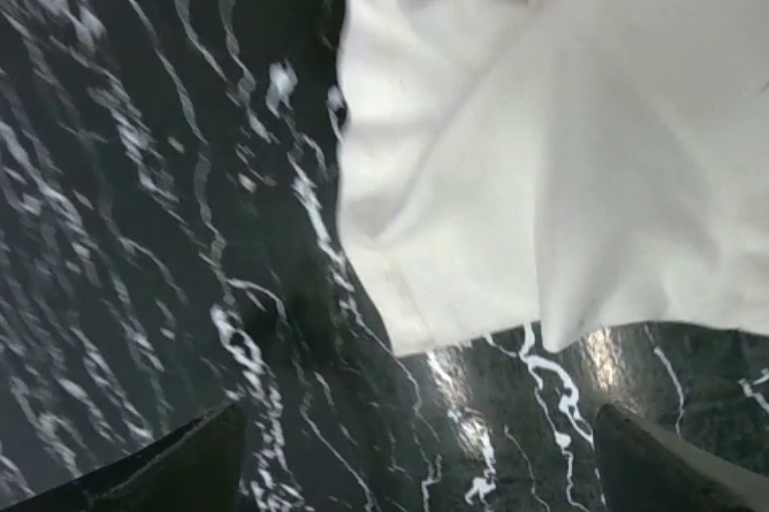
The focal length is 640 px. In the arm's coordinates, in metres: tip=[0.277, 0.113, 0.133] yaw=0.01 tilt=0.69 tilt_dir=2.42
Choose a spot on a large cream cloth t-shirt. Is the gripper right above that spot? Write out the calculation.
Large cream cloth t-shirt: pixel (603, 134)
Where the gripper would land: (557, 302)
Error right in the picture: about 0.010 m
Error up in the picture: about 0.056 m
Picture right, in the arm's axes = (cos(yaw), sin(yaw)) = (cos(0.01), sin(0.01)) = (1.000, 0.010)
Picture up, in the arm's axes = (-sin(yaw), cos(yaw)) = (-0.010, 1.000)
Move = error right * picture right + error up * picture up = 0.010 * (1.000, 0.010) + 0.056 * (-0.010, 1.000) = (0.009, 0.056) m
New position = tip + move = (0.277, 0.113) + (0.009, 0.056) = (0.286, 0.169) m
Length of the move = sqrt(0.009^2 + 0.056^2) = 0.057 m
Lined up (within 0.02 m)? 0.057 >= 0.02, so no
